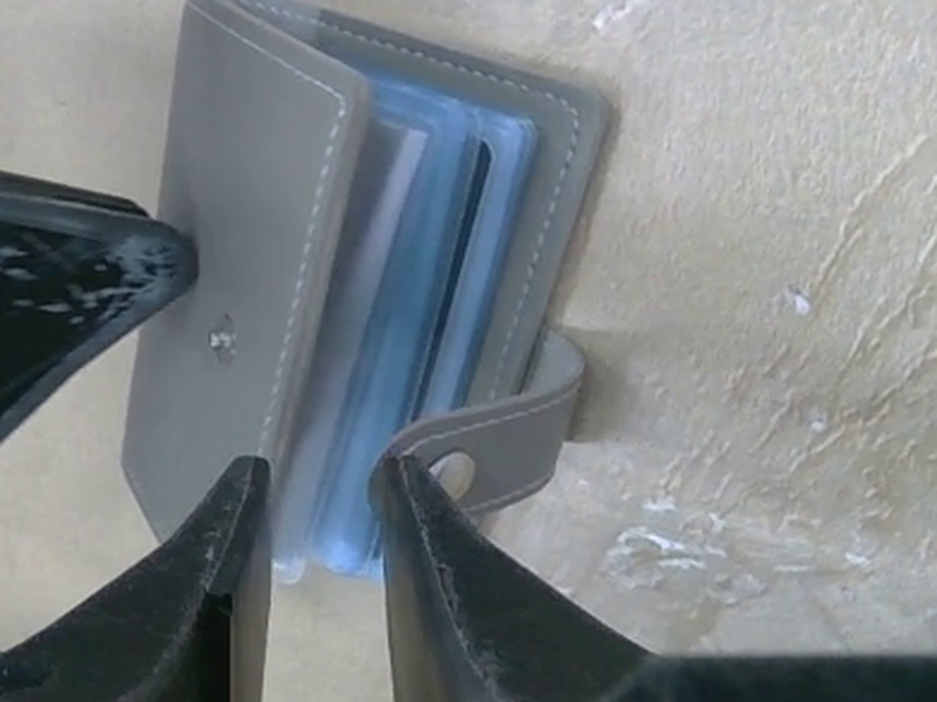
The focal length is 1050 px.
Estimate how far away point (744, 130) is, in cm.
16.0
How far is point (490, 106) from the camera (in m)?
0.18
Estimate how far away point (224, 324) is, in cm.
17.7
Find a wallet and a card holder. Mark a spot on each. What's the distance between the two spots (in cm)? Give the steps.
Wallet: pixel (355, 346), depth ≈ 17.4 cm
Card holder: pixel (276, 58), depth ≈ 15.8 cm
Offset across the image ≈ 4.5 cm
Depth offset = 17.4 - 15.8 = 1.6 cm
Distance = √(offset across the image² + depth offset²) = √(4.5² + 1.6²) = 4.8 cm
